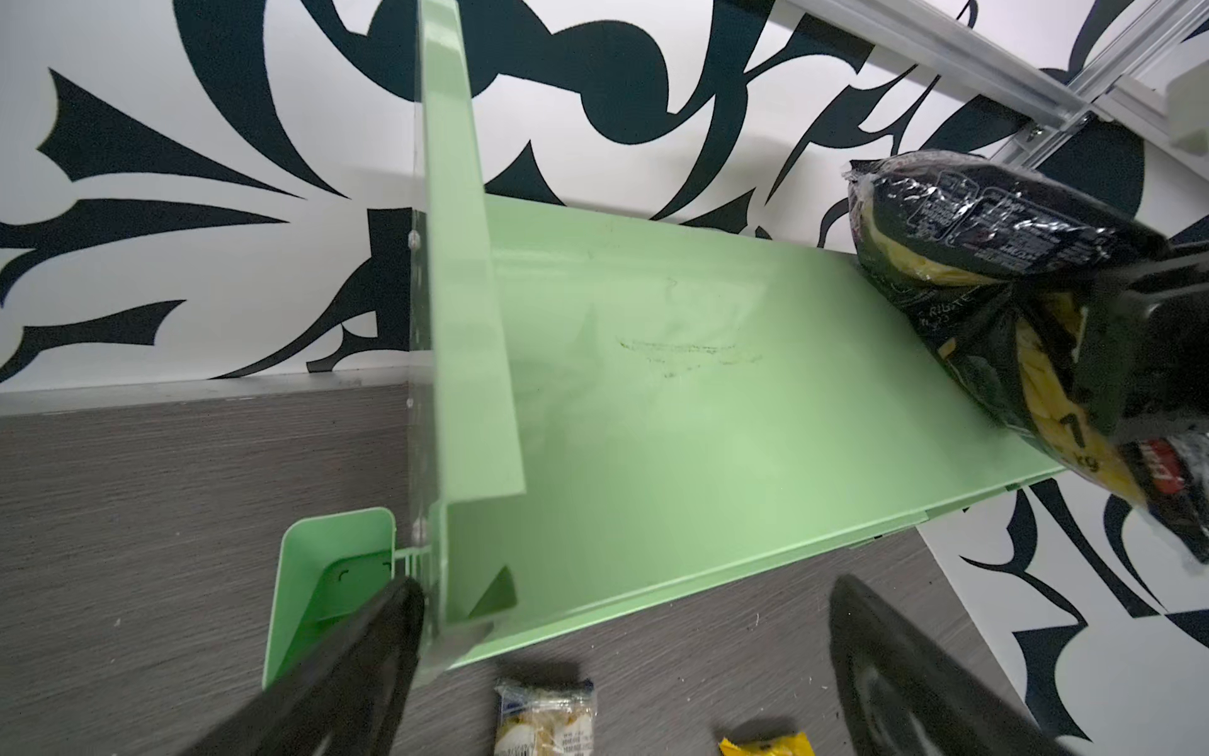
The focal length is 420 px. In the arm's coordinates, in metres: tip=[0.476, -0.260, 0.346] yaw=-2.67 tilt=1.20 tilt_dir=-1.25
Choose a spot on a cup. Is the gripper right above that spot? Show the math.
Cup: pixel (328, 575)
Where the gripper would land: (463, 708)
Error right in the image ≈ -0.119 m
Error up in the image ≈ 0.073 m
Image right, in the arm's axes = (cos(yaw), sin(yaw)) = (cos(-2.67), sin(-2.67)) = (-0.891, -0.454)
Image up, in the arm's axes = (-sin(yaw), cos(yaw)) = (0.454, -0.891)
Move = error right × image right + error up × image up = -0.119 × (-0.891, -0.454) + 0.073 × (0.454, -0.891) = (0.139, -0.011) m
Goal = tip + move = (0.476, -0.260) + (0.139, -0.011) = (0.615, -0.271) m
Length of the move = √(0.139² + (-0.011)²) = 0.139 m
Lined up (within 0.02 m)? 0.139 ≥ 0.02, so no
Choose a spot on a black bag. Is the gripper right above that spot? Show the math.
Black bag: pixel (969, 216)
Where the gripper would land: (463, 708)
Error right in the image ≈ 0.204 m
Error up in the image ≈ 0.197 m
Image right, in the arm's axes = (cos(yaw), sin(yaw)) = (cos(-2.67), sin(-2.67)) = (-0.891, -0.454)
Image up, in the arm's axes = (-sin(yaw), cos(yaw)) = (0.454, -0.891)
Move = error right × image right + error up × image up = 0.204 × (-0.891, -0.454) + 0.197 × (0.454, -0.891) = (-0.092, -0.268) m
Goal = tip + move = (0.476, -0.260) + (-0.092, -0.268) = (0.384, -0.528) m
Length of the move = √((-0.092)² + (-0.268)²) = 0.283 m
Lined up (within 0.02 m)? 0.283 ≥ 0.02, so no
